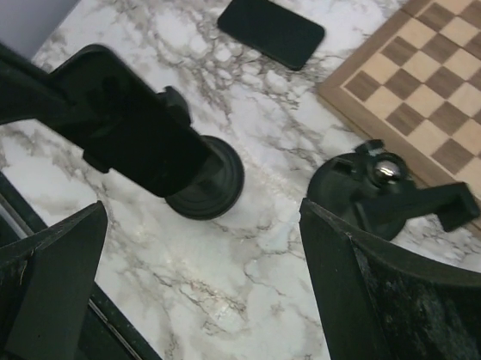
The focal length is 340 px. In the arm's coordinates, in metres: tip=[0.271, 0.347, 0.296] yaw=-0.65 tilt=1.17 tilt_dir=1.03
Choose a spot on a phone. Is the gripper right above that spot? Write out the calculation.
Phone: at (262, 25)
Going straight down, the gripper lands at: (269, 243)
Offset right in the picture ≈ 0.007 m, ignoring height (the point only appears left of the landing spot because of the viewpoint)
Offset up in the picture ≈ 0.298 m
Picture right, in the arm's axes = (cos(yaw), sin(yaw)) = (cos(-0.65), sin(-0.65)) = (0.796, -0.605)
Picture up, in the arm's axes = (-sin(yaw), cos(yaw)) = (0.605, 0.796)
Move = offset right · picture right + offset up · picture up = 0.007 · (0.796, -0.605) + 0.298 · (0.605, 0.796) = (0.186, 0.233) m
New position = tip + move = (0.271, 0.347) + (0.186, 0.233) = (0.457, 0.580) m
Length of the move = √(0.186² + 0.233²) = 0.298 m
Lined up (within 0.02 m)? 0.298 ≥ 0.02, so no
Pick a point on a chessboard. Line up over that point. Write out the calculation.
Chessboard: at (411, 90)
Going straight down, the gripper lands at: (269, 243)
Offset right in the picture ≈ 0.174 m
Offset up in the picture ≈ 0.164 m
Picture right, in the arm's axes = (cos(yaw), sin(yaw)) = (cos(-0.65), sin(-0.65)) = (0.796, -0.605)
Picture up, in the arm's axes = (-sin(yaw), cos(yaw)) = (0.605, 0.796)
Move = offset right · picture right + offset up · picture up = 0.174 · (0.796, -0.605) + 0.164 · (0.605, 0.796) = (0.238, 0.025) m
New position = tip + move = (0.271, 0.347) + (0.238, 0.025) = (0.509, 0.372) m
Length of the move = √(0.238² + 0.025²) = 0.239 m
Lined up before the move (within 0.02 m)? 0.239 ≥ 0.02, so no
